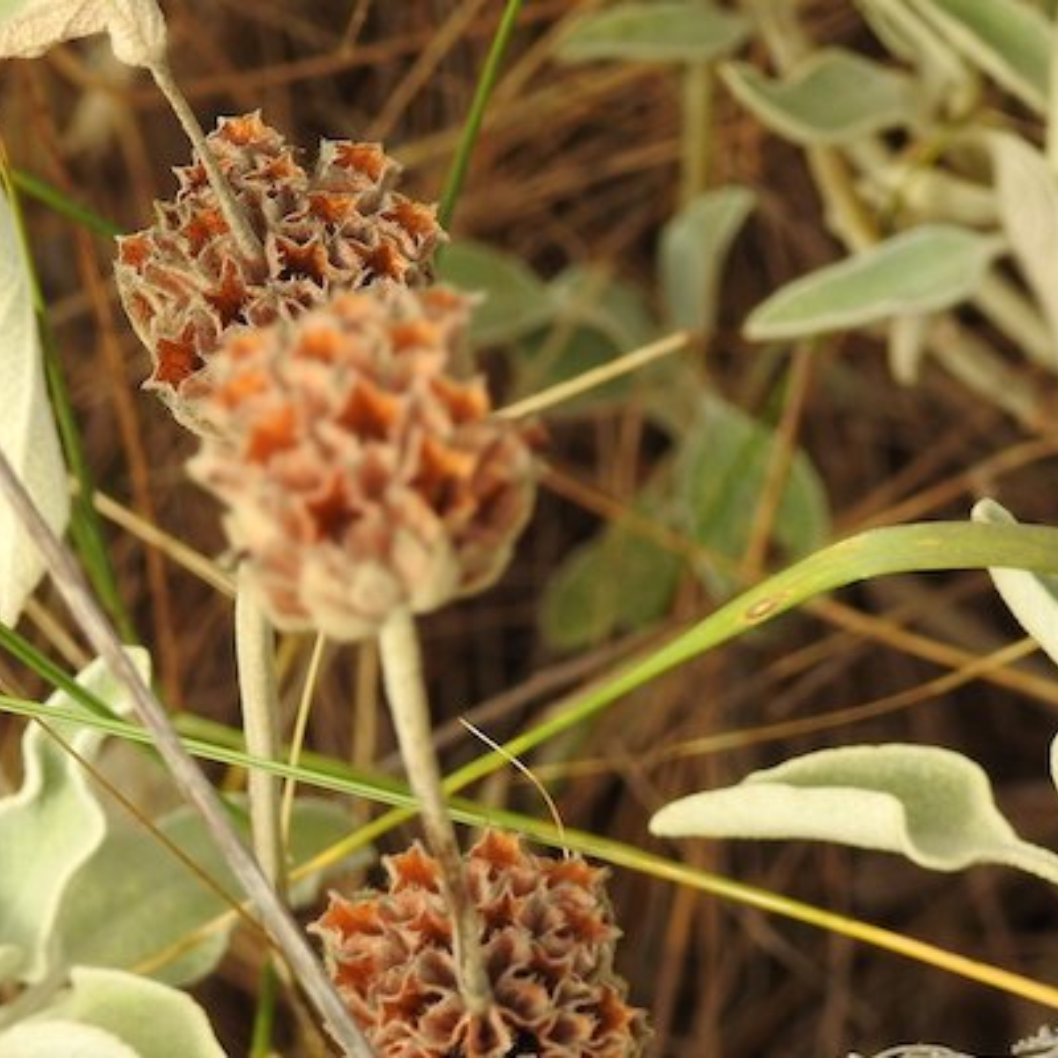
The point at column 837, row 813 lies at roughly 45 cm from the camera.
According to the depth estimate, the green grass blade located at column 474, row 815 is 45 cm from the camera.
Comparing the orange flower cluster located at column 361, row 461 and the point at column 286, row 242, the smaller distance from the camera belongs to the orange flower cluster located at column 361, row 461.
